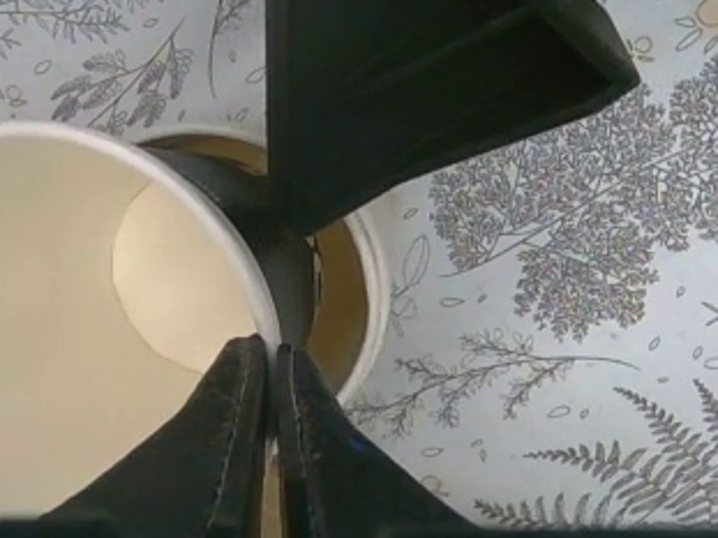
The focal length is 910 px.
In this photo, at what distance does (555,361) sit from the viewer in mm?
350

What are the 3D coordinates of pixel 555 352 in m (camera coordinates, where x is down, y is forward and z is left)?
(0.031, 0.349, -0.073)

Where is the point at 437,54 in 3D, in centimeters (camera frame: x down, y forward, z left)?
(-3.7, 15.6, -1.3)

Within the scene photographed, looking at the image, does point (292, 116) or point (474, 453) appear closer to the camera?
point (292, 116)

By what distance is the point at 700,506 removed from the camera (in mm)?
358

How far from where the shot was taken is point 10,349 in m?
0.191

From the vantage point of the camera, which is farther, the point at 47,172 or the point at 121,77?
the point at 121,77

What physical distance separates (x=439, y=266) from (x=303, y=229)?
15.9cm

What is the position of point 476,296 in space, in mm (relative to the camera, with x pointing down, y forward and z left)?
(10, 347, -44)

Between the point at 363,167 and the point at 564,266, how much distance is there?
0.178 meters

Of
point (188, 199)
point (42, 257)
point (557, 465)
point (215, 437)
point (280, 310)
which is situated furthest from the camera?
point (557, 465)

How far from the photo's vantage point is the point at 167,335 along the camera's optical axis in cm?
21.8

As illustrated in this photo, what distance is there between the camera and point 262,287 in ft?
0.471

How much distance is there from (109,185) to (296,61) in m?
0.064

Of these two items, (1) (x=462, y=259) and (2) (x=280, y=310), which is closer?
(2) (x=280, y=310)

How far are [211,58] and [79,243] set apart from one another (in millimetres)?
149

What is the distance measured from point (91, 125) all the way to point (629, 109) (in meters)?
0.199

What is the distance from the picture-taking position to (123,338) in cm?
21.6

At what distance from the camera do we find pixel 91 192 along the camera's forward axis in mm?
199

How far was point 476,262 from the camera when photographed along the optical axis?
1.127 ft

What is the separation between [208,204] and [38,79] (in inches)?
9.14

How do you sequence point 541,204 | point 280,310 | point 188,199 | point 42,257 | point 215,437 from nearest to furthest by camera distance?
point 215,437 < point 188,199 < point 280,310 < point 42,257 < point 541,204

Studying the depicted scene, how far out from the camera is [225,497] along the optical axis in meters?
0.083
